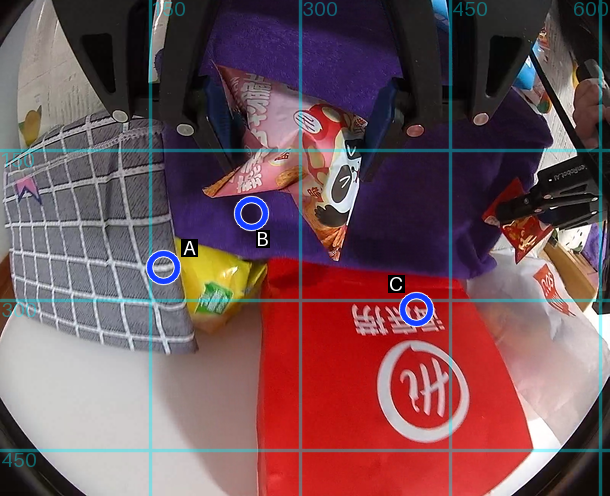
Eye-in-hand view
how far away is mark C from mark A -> 222 mm
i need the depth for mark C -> 188 mm
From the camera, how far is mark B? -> 197 mm
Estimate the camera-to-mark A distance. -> 168 mm
